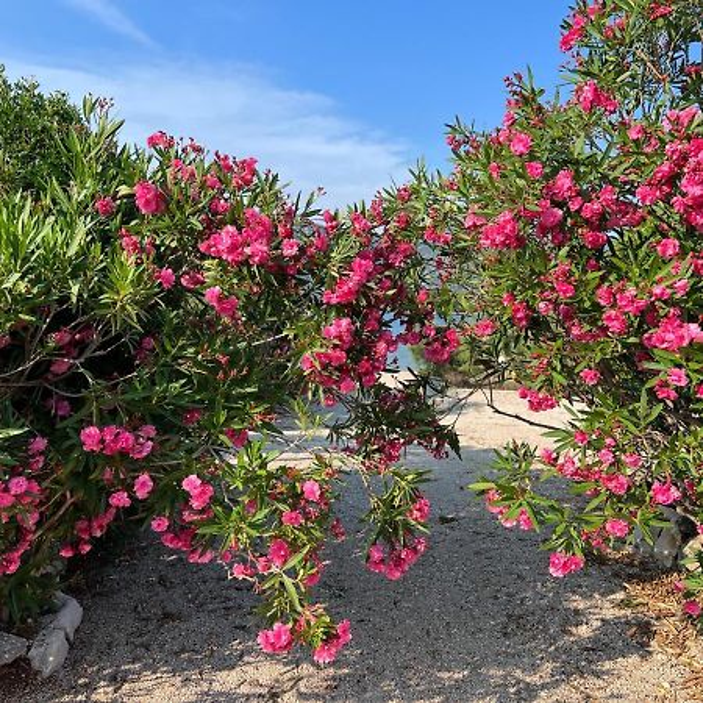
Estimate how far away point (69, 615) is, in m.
4.289
